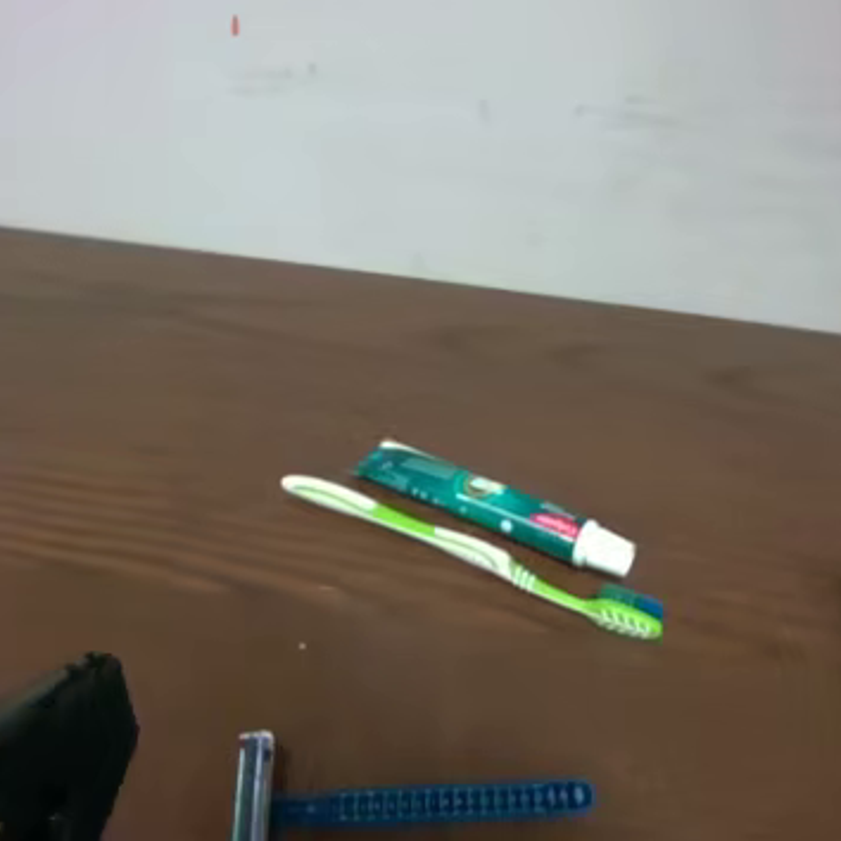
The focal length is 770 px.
### Find the offset of the blue razor @ <426, 801> from the fingertip point, expressed in the gripper frame. Measure in m.
left by 0.016, down by 0.148, forward by 0.097

### distance from fingertips to the green-white toothbrush @ <473, 552>? Measure in m.
0.250

### Ignoring left-right and up-down, how far ahead of the fingers along the approach axis is the green toothpaste tube @ <485, 502>? Measure in m.
0.236

### left/right distance from the fingertips to the green toothpaste tube @ <485, 502>
Measure in m.
right by 0.003

